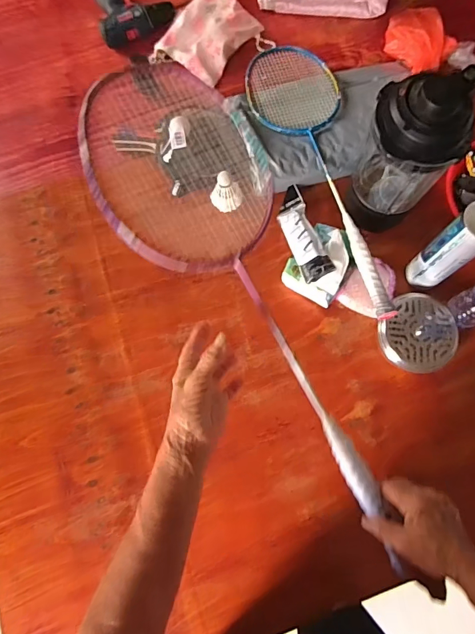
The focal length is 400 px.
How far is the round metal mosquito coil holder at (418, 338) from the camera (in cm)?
74.7
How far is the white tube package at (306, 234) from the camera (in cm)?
75.2
